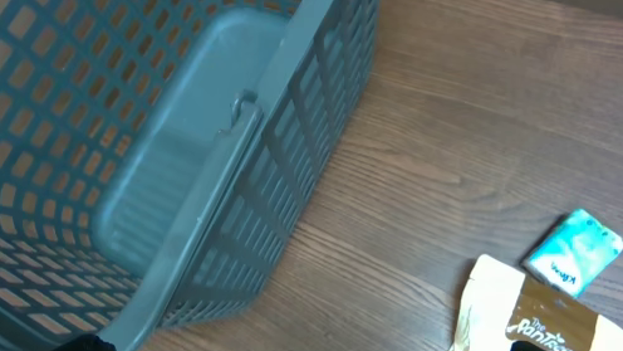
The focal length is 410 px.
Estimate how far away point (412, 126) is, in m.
0.474
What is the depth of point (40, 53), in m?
0.368
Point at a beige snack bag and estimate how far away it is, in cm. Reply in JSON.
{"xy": [514, 310], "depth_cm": 35.8}
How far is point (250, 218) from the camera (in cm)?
28.0
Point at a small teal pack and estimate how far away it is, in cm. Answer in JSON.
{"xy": [582, 245], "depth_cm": 37.7}
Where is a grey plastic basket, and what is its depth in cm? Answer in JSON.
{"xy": [126, 113], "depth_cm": 47.2}
